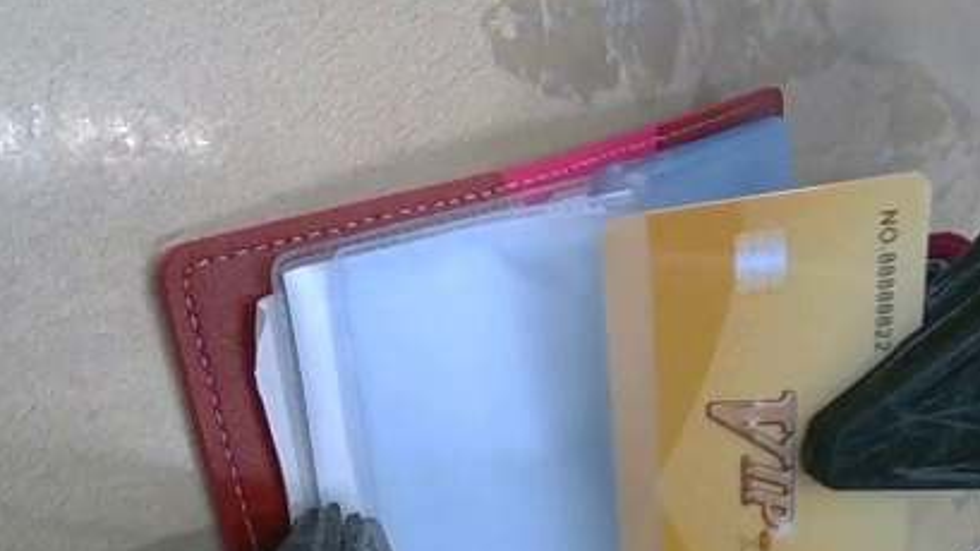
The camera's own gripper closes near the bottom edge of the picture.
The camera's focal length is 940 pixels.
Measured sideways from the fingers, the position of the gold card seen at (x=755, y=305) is 7cm to the right.
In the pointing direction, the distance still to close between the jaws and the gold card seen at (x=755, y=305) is 3cm.
